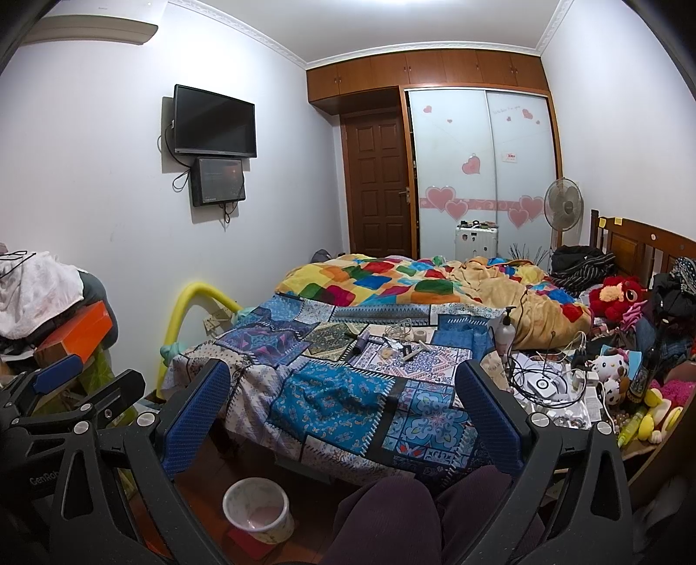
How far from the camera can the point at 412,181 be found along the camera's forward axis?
91.51 inches

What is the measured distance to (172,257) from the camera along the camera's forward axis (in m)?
1.244

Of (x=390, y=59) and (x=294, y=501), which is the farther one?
(x=390, y=59)

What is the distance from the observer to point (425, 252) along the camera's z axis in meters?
2.506

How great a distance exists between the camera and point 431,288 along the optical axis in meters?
0.969

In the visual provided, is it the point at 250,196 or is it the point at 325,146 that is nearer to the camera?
the point at 250,196

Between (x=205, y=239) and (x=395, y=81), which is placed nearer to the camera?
(x=205, y=239)

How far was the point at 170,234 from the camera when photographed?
1.216 m

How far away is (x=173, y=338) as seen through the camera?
121.5 centimetres

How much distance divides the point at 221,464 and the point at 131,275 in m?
0.941

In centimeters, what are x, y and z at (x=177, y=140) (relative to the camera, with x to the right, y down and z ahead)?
(-84.4, -76.8, 106.0)

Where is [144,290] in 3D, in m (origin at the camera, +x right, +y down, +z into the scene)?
(-0.966, 0.012, 1.080)

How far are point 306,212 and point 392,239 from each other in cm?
118.4

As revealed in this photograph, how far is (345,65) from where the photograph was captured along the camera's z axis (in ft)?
6.872

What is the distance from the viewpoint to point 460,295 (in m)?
0.927

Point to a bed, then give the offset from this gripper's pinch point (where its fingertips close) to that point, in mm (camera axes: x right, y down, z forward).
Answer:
(331,391), offset (-19, 208, 469)

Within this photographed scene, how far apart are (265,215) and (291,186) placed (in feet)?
1.563

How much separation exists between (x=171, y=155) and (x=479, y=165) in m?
2.433
